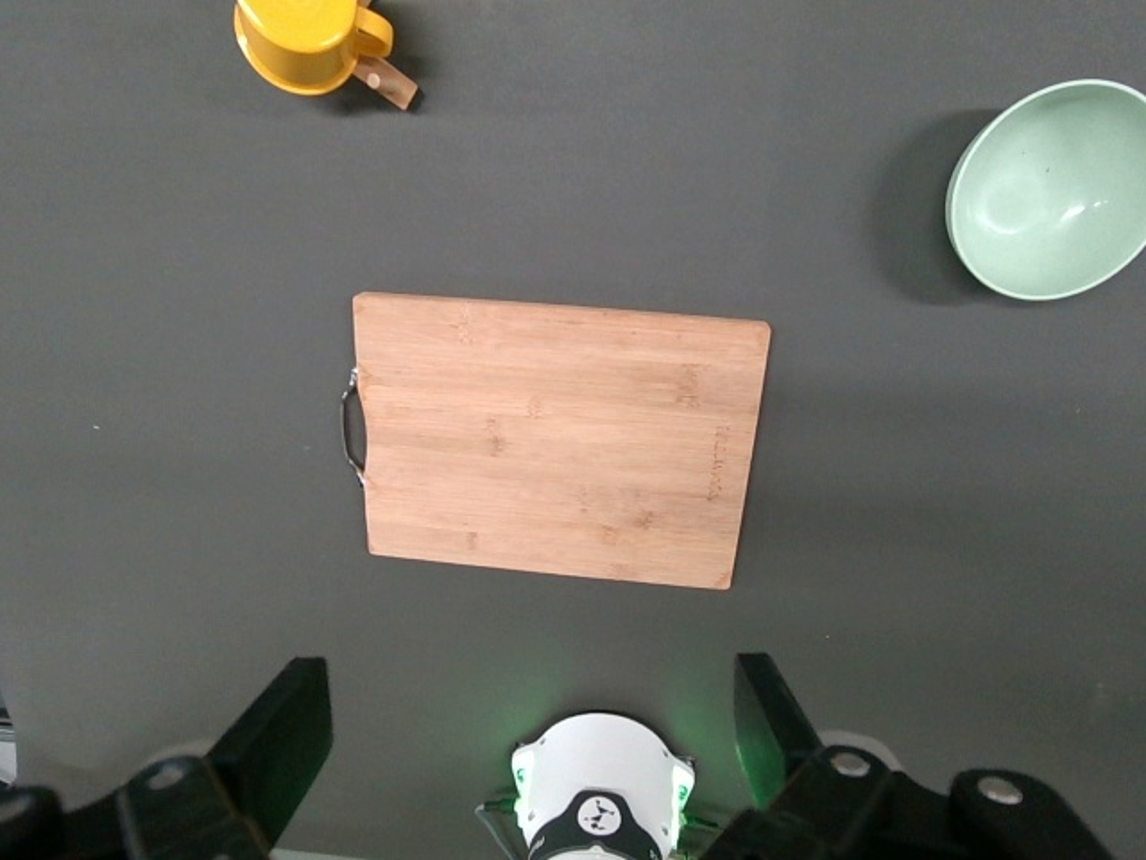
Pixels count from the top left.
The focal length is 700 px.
Query: In the real world, how wide is the wooden cutting board in centimetres?
Result: approximately 32.5 cm
Query: i need the depth for the pale green bowl
Answer in centimetres.
Result: approximately 48.7 cm
